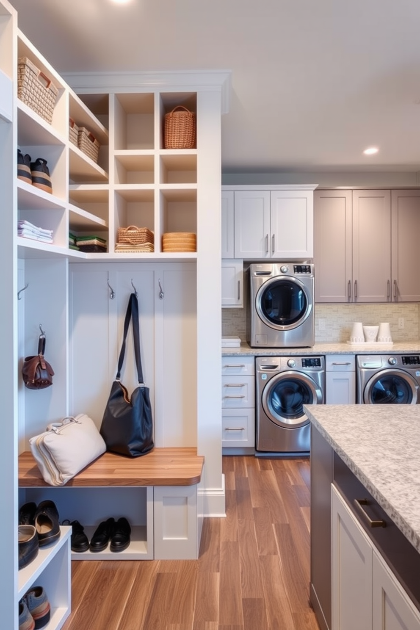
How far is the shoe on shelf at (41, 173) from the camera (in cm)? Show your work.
Endpoints: (40, 158), (43, 190)
Real size ≈ 14.5 cm
Size in the image = √((43 − 40)² + (190 − 158)²) = 32 px
Focal length ≈ 380 px
Distance = focal length × real size / size in the image = 380 × 14.5 / 32 = 172.2 cm
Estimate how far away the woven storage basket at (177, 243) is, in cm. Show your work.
Endpoints: (161, 242), (196, 242)
Real size ≈ 20.0 cm
Size in the image = 196 − 161 = 35 px
Distance = focal length × real size / size in the image = 380 × 20.0 / 35 = 217.1 cm
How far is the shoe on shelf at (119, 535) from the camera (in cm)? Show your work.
Endpoints: (122, 517), (118, 552)
Real size ≈ 19.0 cm
Size in the image = √((122 − 118)² + (552 − 517)²) = 35 px
Distance = focal length × real size / size in the image = 380 × 19.0 / 35 = 206.3 cm
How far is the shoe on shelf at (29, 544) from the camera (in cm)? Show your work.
Endpoints: (25, 524), (25, 567)
Real size ≈ 15.9 cm
Size in the image = 567 − 524 = 43 px
Distance = focal length × real size / size in the image = 380 × 15.9 / 43 = 140.5 cm
